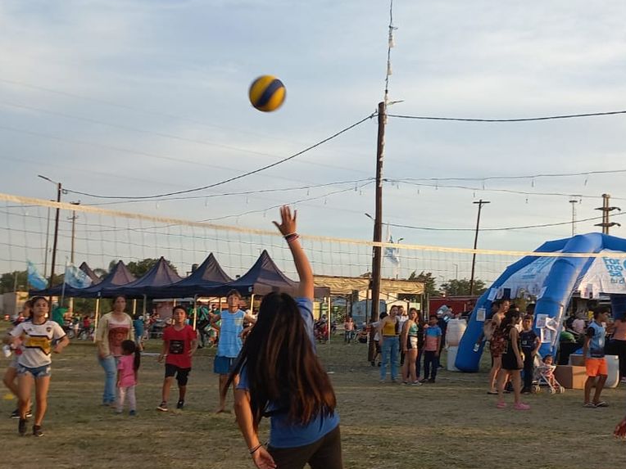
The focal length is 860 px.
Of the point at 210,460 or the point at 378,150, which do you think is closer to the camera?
the point at 210,460

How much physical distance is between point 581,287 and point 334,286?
38067 millimetres

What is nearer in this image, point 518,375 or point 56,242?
point 518,375

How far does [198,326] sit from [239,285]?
751 centimetres

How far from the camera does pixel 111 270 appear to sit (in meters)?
35.1

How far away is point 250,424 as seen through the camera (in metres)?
3.97

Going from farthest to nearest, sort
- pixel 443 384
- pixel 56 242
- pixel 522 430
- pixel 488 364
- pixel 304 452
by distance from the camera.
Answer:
pixel 56 242, pixel 488 364, pixel 443 384, pixel 522 430, pixel 304 452

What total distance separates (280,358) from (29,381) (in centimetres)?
646

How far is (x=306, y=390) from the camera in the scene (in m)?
4.01

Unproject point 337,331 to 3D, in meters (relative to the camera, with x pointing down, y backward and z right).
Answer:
(5.10, -45.26, 1.30)

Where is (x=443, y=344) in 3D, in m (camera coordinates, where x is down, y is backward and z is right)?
(3.18, -24.44, 3.76)

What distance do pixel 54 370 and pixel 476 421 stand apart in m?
11.8

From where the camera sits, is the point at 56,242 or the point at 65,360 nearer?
the point at 65,360

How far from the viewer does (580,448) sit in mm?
9007

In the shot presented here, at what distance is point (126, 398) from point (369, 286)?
60.2 ft

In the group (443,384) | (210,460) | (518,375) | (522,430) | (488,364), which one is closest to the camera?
(210,460)

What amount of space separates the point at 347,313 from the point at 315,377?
40626mm

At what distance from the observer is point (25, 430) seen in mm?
10022

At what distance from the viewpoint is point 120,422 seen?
436 inches

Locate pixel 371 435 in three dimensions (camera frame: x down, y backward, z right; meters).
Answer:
(2.34, -9.93, 0.68)

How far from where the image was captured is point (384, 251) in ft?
86.6

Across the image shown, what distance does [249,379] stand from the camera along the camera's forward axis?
404 cm

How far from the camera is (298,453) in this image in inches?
160
